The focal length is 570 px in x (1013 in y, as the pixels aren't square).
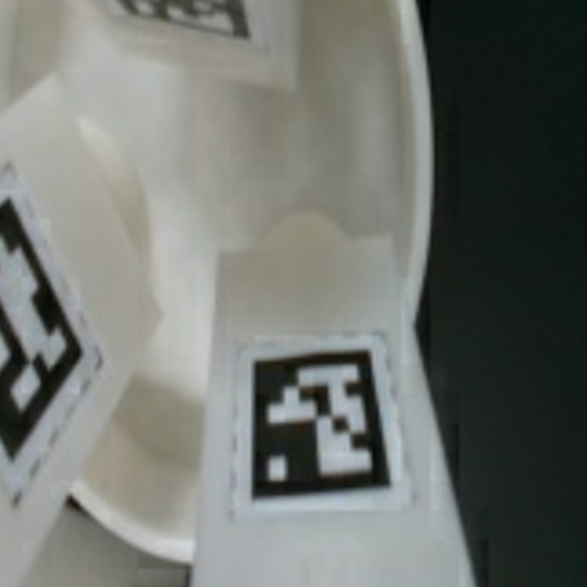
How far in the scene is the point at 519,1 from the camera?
14.7 centimetres

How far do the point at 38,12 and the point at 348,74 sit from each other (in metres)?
0.076

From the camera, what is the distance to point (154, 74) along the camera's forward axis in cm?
14.8

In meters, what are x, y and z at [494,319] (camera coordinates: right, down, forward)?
(0.056, 0.004, 0.161)

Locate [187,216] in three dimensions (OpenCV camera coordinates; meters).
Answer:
(-0.028, -0.011, 0.153)

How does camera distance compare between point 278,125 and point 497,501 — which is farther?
point 497,501

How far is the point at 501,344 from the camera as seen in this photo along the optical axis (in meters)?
0.162

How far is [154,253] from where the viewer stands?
0.154m

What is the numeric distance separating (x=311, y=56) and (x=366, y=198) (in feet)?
0.077

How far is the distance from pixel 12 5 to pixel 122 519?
7.4cm

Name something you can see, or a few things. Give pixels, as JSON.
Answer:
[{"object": "leg", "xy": [329, 530]}]

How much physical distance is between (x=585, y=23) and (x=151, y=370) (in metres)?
0.123

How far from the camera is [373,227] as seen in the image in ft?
0.461

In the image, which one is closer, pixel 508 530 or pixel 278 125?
pixel 278 125

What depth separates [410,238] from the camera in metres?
0.128

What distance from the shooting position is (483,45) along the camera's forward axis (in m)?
0.149

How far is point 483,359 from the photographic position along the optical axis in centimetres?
16.3
